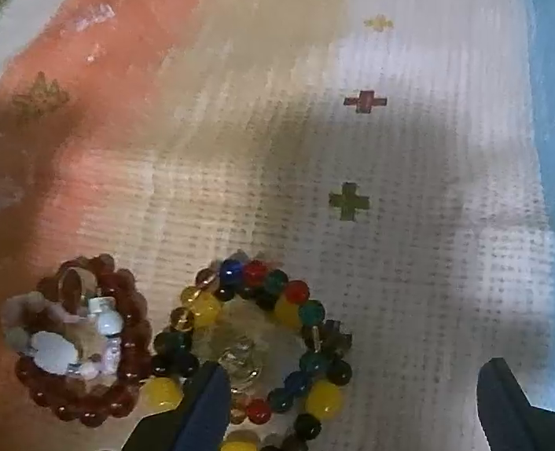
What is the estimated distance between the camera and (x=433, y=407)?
15.9 cm

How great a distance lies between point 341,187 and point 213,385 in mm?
118

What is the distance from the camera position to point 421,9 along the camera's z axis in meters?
0.251

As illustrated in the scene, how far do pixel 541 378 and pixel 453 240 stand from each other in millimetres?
65

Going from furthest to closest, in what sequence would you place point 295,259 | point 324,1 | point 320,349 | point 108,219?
point 324,1 > point 108,219 > point 295,259 > point 320,349

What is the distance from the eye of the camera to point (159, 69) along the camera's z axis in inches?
10.07

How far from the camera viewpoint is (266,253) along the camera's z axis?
197 millimetres

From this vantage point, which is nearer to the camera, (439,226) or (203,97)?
(439,226)

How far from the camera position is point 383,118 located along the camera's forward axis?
21.7 centimetres

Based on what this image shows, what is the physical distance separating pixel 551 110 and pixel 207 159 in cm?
17.0

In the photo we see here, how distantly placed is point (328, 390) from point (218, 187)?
0.325ft

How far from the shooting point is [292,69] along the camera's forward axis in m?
0.240

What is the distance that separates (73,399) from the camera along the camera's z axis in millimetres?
181

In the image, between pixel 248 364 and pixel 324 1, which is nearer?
pixel 248 364

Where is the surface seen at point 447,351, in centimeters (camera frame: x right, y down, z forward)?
(6.2, 4.7, 16.7)

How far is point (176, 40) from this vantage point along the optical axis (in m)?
0.265

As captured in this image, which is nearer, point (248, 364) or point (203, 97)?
point (248, 364)

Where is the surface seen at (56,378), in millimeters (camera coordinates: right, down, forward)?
(-98, 63, 187)

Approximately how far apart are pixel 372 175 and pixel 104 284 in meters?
0.125

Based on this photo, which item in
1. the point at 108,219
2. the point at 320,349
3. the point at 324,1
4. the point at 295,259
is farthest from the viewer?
the point at 324,1

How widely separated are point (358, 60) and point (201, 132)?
3.42 inches

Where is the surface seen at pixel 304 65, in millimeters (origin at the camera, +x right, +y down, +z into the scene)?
(12, -82, 240)

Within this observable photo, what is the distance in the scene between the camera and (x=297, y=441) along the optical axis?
0.532 ft
